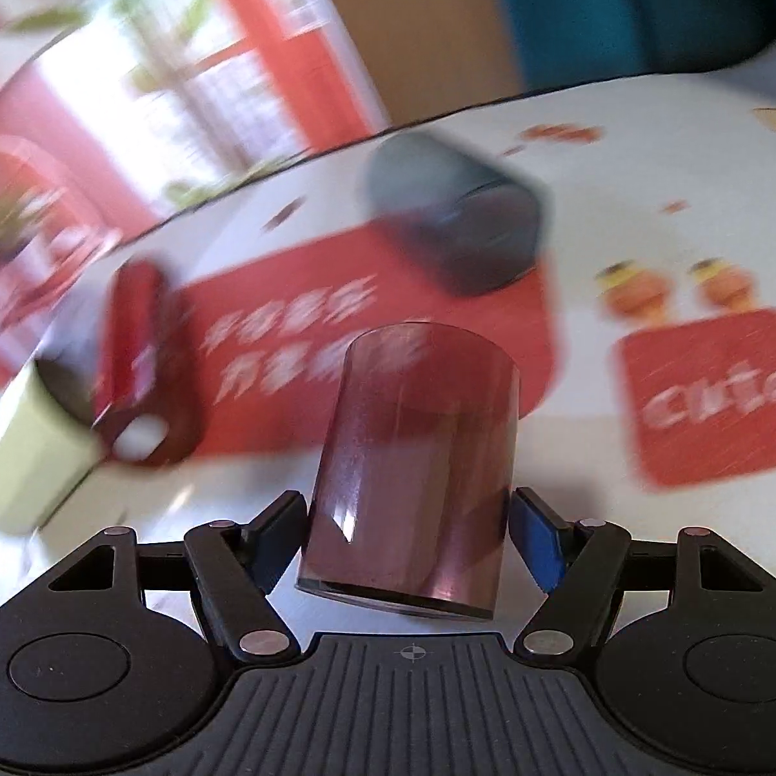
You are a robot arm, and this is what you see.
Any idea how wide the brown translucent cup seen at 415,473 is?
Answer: 5.2 cm.
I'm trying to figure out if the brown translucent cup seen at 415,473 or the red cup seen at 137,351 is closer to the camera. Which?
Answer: The brown translucent cup.
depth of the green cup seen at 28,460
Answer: 24.1 cm.
